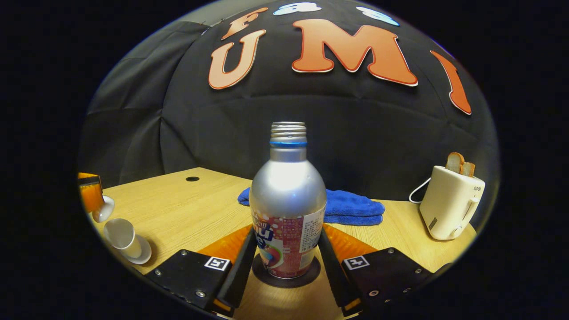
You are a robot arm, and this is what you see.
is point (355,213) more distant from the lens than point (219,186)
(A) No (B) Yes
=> (A) No
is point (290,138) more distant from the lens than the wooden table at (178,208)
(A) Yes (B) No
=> (B) No
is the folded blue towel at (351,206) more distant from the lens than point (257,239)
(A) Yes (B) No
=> (A) Yes
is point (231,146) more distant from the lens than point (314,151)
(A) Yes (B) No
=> (A) Yes
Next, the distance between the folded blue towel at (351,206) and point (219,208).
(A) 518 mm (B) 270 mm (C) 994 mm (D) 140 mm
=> (B) 270 mm
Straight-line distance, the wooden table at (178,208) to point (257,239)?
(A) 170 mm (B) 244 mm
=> (B) 244 mm
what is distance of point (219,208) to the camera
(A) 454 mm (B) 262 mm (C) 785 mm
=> (B) 262 mm
